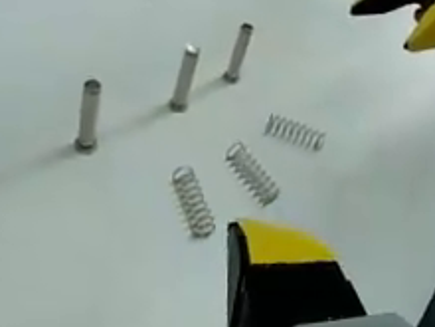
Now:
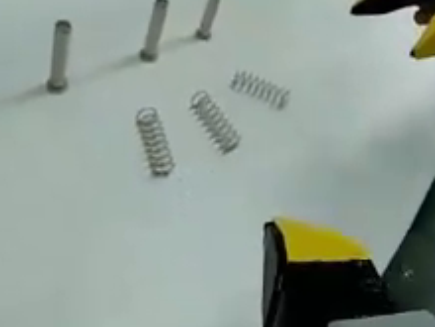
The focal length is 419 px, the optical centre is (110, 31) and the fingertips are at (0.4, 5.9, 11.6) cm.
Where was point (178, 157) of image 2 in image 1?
[218, 216]
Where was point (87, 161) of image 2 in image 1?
[124, 228]
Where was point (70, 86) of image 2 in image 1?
[99, 144]
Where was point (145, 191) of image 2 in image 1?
[184, 254]
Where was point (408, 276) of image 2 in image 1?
out of view
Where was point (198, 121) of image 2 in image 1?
[235, 174]
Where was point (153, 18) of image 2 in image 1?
[182, 70]
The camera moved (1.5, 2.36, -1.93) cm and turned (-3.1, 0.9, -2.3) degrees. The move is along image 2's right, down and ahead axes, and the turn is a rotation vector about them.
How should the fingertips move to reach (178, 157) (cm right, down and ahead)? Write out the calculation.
Match in image 1: (218, 216)
Lens distortion: too large to triangulate
Estimated depth ≈ 28.1 cm
Right of the camera ≈ 4.8 cm
Down from the camera ≈ 8.8 cm
From the fingertips = (right, down, depth) - fingertips = (4.8, 8.8, 28.1) - (0.4, 5.9, 11.6) = (4.4, 2.9, 16.5) cm
Would the fingertips close on that exact spot? no
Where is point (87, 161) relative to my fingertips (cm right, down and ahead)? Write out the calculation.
Match in image 1: (124, 228)
Lens distortion: too large to triangulate
Estimated depth ≈ 26.8 cm
Right of the camera ≈ -1.5 cm
Down from the camera ≈ 8.6 cm
From the fingertips = (right, down, depth) - fingertips = (-1.5, 8.6, 26.8) - (0.4, 5.9, 11.6) = (-1.9, 2.7, 15.2) cm
Would the fingertips close on that exact spot? no
